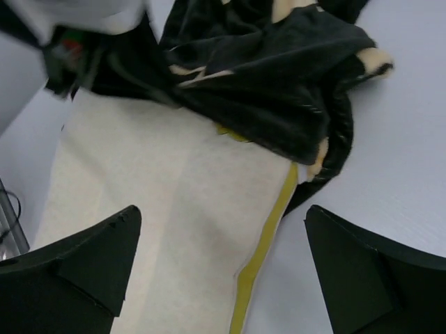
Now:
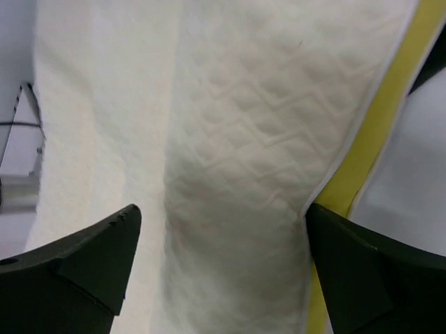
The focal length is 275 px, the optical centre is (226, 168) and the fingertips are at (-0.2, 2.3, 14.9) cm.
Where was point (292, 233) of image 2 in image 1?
[226, 289]
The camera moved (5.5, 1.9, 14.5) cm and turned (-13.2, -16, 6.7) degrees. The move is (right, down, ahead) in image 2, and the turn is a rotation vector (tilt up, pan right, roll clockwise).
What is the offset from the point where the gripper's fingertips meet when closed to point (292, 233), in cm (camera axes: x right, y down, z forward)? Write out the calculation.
In image 1: (226, 289)
Lens distortion: small, but there's too little parallax to triangulate reliably
Estimated depth ≈ 13.4 cm
Right of the camera = (x - centre x) * depth / focal length = (292 - 226) * 13.4 / 275 = 3.2 cm
Down from the camera = (y - centre y) * depth / focal length = (233 - 168) * 13.4 / 275 = 3.2 cm
From the fingertips = (right, down, depth) - fingertips = (3.2, 3.2, 13.4) - (-0.2, 2.3, 14.9) = (3.4, 0.9, -1.5) cm
Between the fingers? maybe
